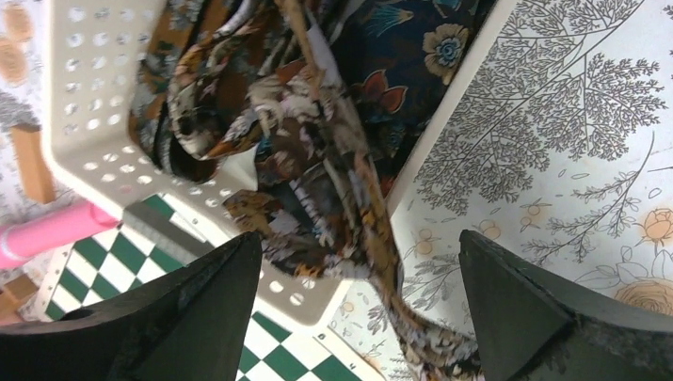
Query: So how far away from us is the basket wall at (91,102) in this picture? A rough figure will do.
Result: 0.27 m
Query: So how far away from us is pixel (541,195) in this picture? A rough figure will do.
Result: 0.24 m
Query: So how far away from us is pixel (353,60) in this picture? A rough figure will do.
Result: 0.18 m
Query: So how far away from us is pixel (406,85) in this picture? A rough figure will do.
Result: 0.17 m
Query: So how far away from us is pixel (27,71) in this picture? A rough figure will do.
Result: 0.37 m
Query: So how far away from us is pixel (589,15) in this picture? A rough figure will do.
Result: 0.20 m
